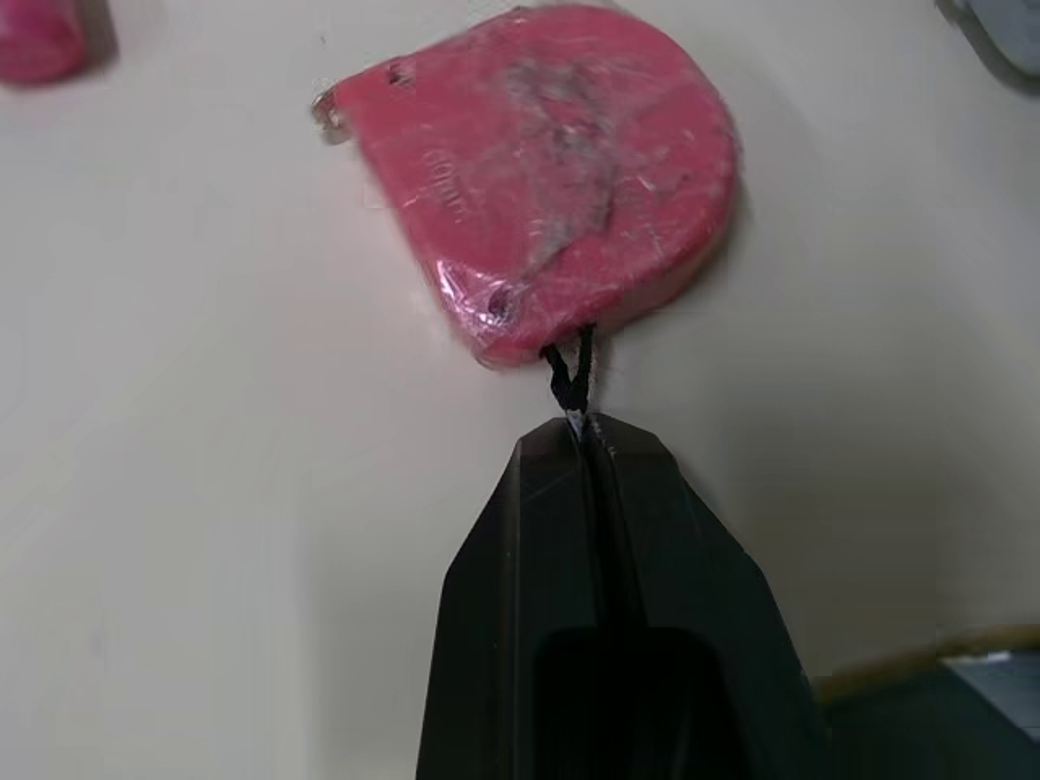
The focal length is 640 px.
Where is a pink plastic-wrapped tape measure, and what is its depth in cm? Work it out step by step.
Location: (546, 179)
Edge pixels: (412, 253), (695, 65)
Span in pixels = sqrt((695 - 412)**2 + (253 - 65)**2) = 340 px
True span ~ 5.9 cm
Distance = focal length * true span / span in pixels = 640 * 5.9 / 340 = 11.1 cm
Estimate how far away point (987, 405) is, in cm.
10.4
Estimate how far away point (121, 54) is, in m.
0.132
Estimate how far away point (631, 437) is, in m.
0.095
